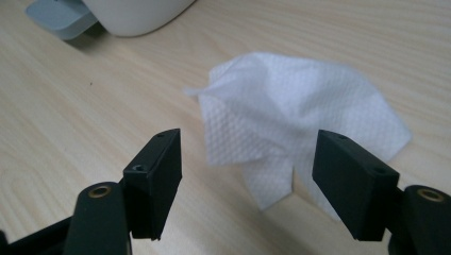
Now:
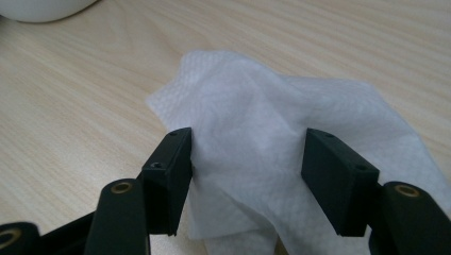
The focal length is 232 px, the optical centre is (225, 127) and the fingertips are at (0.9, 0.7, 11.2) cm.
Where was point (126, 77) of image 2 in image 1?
[188, 68]
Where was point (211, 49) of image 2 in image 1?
[247, 51]
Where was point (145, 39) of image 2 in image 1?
[201, 45]
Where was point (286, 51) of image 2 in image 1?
[301, 51]
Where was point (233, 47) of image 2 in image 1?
[263, 49]
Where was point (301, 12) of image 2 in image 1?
[312, 25]
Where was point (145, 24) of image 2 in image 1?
[201, 36]
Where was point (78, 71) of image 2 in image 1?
[156, 66]
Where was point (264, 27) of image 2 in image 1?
[285, 35]
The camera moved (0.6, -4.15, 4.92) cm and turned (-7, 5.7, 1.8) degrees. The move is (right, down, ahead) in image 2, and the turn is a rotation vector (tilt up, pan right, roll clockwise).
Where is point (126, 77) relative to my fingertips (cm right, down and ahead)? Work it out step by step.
Match in image 1: (188, 68)
Lens distortion: small
With the camera's turn undone = (188, 68) rotated by (7, -5.7, -1.8) degrees = (159, 37)
Parallax in y = 37 - 77 = -40 px
Pixels from centre = 37 - 127 = -90 px
Depth = (focal length · move down - pixels from centre · move ahead) / parallax = (232 · (-4.15) - (-90) · 4.92) / (-40) = (-962.8 - (-442.8)) / (-40) = -520 / (-40) = 13.0 cm
Right of the camera = (x - centre x) · depth / focal length = (126 - 225) · 13.0 / 232 = -5.5 cm
Down from the camera = (y - centre y) · depth / focal length = (77 - 127) · 13.0 / 232 = -2.8 cm
Offset = (right, down, depth) - fingertips = (-5.5, -2.8, 13.0) - (0.9, 0.7, 11.2) = (-6.4, -3.5, 1.8) cm
Between the fingers? no
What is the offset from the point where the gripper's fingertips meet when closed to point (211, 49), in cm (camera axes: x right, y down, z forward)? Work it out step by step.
Match in image 1: (247, 51)
Lens distortion: small
With the camera's turn undone = (247, 51) rotated by (7, -5.7, -1.8) degrees = (221, 18)
Parallax in y = 18 - 49 = -31 px
Pixels from centre = 18 - 127 = -109 px
Depth = (focal length · move down - pixels from centre · move ahead) / parallax = (232 · (-4.15) - (-109) · 4.92) / (-31) = (-962.8 - (-536.28)) / (-31) = -426.52 / (-31) = 13.8 cm
Right of the camera = (x - centre x) · depth / focal length = (211 - 225) · 13.8 / 232 = -0.8 cm
Down from the camera = (y - centre y) · depth / focal length = (49 - 127) · 13.8 / 232 = -4.6 cm
Offset = (right, down, depth) - fingertips = (-0.8, -4.6, 13.8) - (0.9, 0.7, 11.2) = (-1.7, -5.3, 2.6) cm
Between the fingers? no
